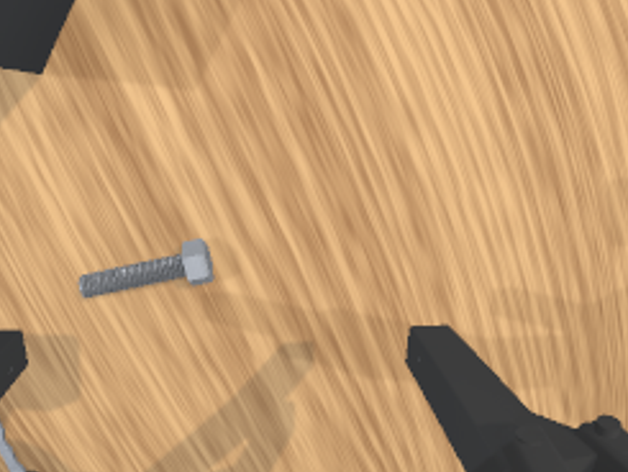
In camera coordinates, the bolt at 149,273 has a depth of 15 centimeters.
The real-world distance between pixel 575,142 and pixel 552,142 is approximately 1 centimeter.
Pixel 552,142 has a depth from the camera of 17 centimeters.
The actual distance between pixel 470,83 and the bolt at 149,273 is close to 12 centimeters.
From the viewpoint of this photo, pixel 203,126 is 16 centimeters away.
